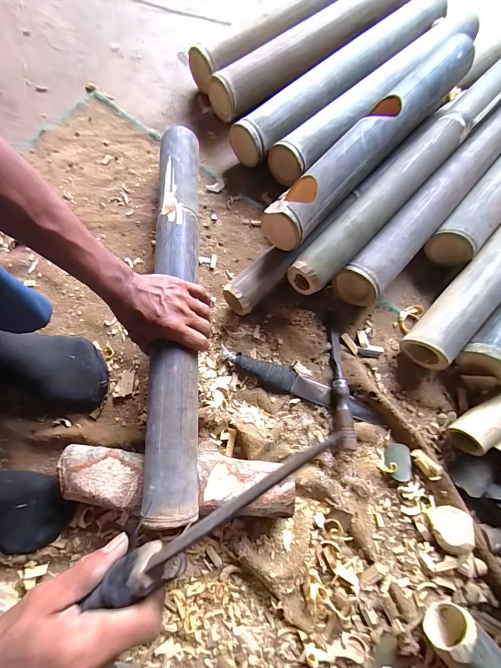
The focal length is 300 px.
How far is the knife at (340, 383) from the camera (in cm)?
48.5
